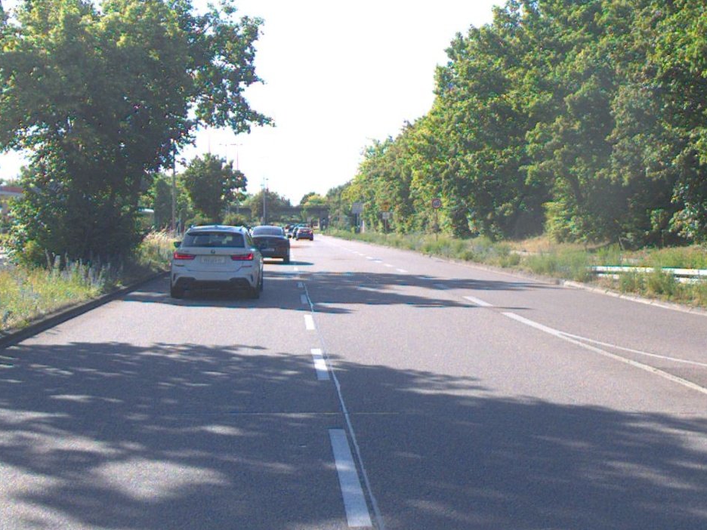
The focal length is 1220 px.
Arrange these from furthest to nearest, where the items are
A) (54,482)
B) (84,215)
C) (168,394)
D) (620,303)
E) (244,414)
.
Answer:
(84,215), (620,303), (168,394), (244,414), (54,482)

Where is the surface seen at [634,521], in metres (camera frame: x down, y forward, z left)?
(1.29, 6.44, -1.48)

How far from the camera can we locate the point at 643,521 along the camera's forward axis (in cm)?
643

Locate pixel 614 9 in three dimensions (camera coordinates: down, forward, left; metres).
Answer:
(-9.34, 46.05, -10.01)

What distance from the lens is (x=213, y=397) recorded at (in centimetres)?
1088

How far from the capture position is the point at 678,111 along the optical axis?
37346 millimetres

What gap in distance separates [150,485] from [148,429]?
6.21ft

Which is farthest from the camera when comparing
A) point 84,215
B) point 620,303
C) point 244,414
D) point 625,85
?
point 625,85

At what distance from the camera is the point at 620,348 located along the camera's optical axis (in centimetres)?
1578

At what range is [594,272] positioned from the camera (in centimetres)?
3252

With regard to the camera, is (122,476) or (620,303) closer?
(122,476)

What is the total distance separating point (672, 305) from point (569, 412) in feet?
53.2

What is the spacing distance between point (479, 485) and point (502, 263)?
36.7 metres

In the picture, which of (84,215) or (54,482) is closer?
(54,482)

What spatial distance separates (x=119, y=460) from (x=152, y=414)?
1.75m

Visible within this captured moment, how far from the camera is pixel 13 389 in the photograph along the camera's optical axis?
11322 millimetres

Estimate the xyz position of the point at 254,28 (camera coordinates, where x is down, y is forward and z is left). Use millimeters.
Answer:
(-8052, 43492, 3524)

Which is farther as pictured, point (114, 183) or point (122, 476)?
point (114, 183)

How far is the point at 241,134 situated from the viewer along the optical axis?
46995 millimetres

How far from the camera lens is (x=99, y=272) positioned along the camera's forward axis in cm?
2848

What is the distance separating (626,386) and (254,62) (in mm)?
35508

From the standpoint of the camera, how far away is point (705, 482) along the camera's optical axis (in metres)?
7.37

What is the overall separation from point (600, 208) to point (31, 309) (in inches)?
1366
